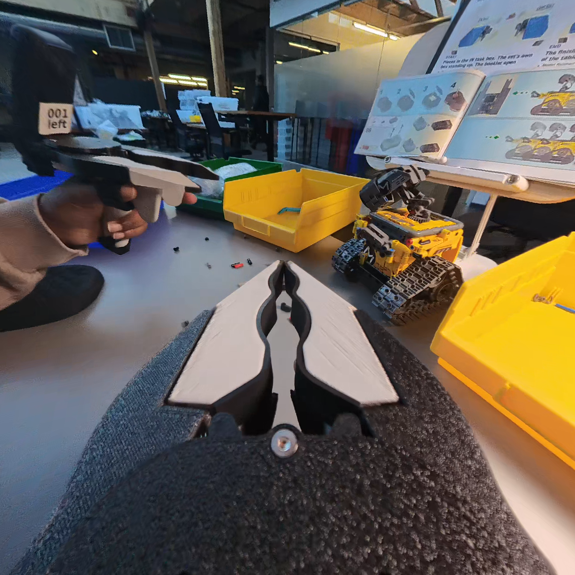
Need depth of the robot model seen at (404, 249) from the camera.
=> 28.0cm.
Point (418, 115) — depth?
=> 40.5cm.
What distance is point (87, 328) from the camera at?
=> 29.6cm.
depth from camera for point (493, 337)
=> 30.4cm.
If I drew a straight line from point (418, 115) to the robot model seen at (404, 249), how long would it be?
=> 28.7cm.
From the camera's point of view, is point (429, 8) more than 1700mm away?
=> Yes.
